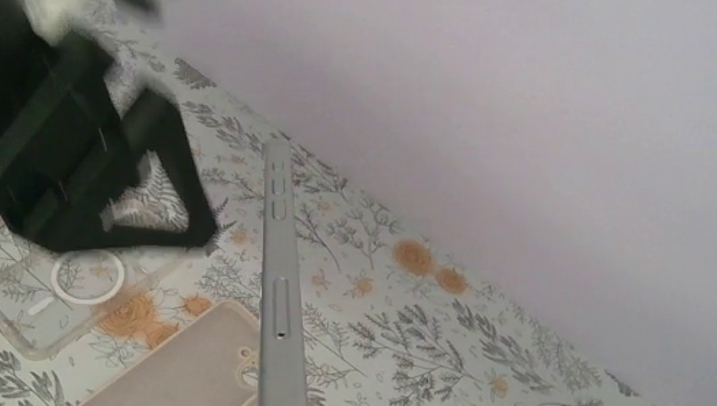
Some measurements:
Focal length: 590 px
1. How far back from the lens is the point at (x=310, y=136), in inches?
23.8 inches, roughly.
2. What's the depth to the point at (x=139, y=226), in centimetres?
Approximately 21.0 centimetres.
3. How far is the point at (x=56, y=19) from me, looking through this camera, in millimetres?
Depth: 188 millimetres.
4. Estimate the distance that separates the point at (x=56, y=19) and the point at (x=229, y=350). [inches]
11.4 inches or so.
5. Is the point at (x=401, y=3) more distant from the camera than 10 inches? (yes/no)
yes
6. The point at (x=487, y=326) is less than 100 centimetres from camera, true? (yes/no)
yes
